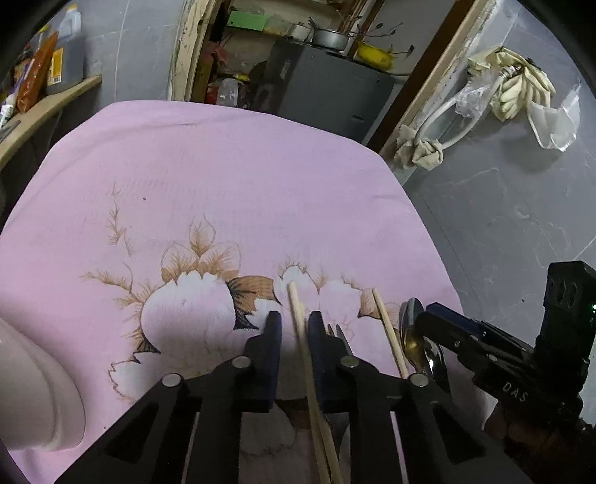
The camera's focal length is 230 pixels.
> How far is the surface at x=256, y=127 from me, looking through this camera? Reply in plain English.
The distance from the camera to the surface at x=256, y=127 is 23.7 centimetres.
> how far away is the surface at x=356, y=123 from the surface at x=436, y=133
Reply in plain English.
The Euclidean distance from the surface at x=436, y=133 to the surface at x=356, y=123 measures 49.7 centimetres.
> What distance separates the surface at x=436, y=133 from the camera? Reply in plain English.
The camera sees the surface at x=436, y=133 at a depth of 55.3 centimetres.
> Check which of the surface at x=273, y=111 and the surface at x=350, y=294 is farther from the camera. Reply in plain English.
Comparing the surface at x=350, y=294 and the surface at x=273, y=111, the more distant object is the surface at x=273, y=111.
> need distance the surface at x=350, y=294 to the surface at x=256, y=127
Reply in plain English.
A straight line from the surface at x=350, y=294 to the surface at x=256, y=127 would be 21.6 centimetres long.
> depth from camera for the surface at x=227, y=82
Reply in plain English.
The depth of the surface at x=227, y=82 is 107.7 centimetres.
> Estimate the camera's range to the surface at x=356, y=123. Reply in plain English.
The surface at x=356, y=123 appears at a camera distance of 94.9 centimetres.
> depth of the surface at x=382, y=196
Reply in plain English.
The distance between the lens and the surface at x=382, y=196 is 25.6 centimetres.
